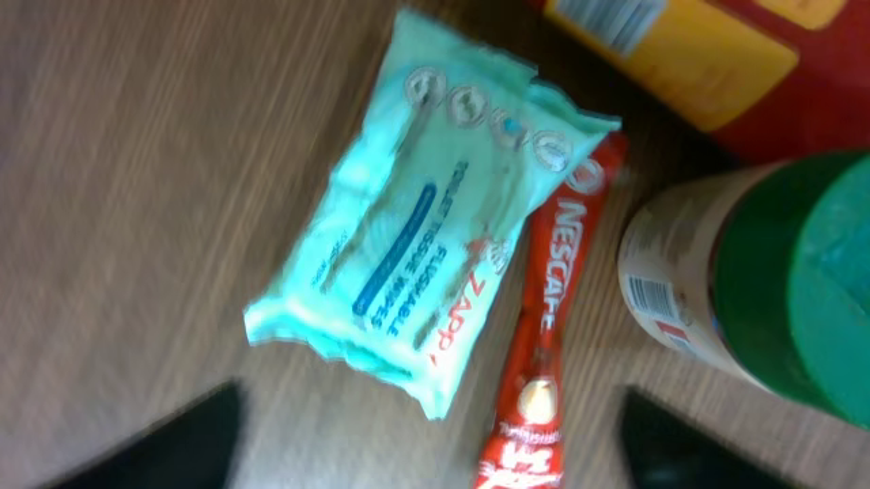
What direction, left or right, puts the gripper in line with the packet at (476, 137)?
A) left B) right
B
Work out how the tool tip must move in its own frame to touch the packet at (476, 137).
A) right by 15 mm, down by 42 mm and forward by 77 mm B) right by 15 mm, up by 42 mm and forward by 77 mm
B
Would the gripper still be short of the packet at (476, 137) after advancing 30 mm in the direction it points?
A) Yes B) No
A
